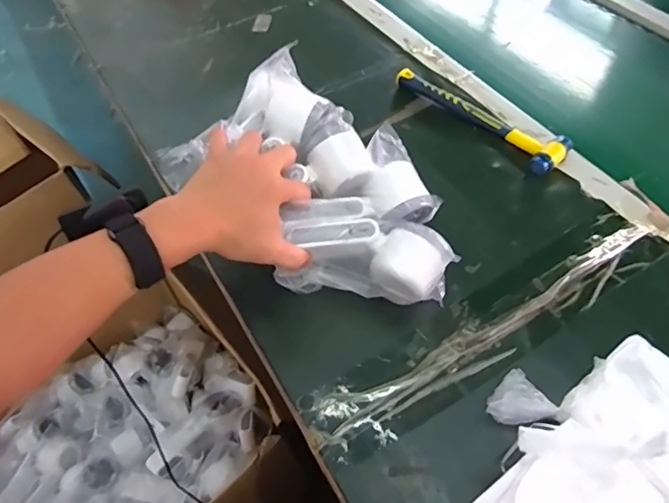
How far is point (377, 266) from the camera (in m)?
0.45
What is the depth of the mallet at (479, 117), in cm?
64.9
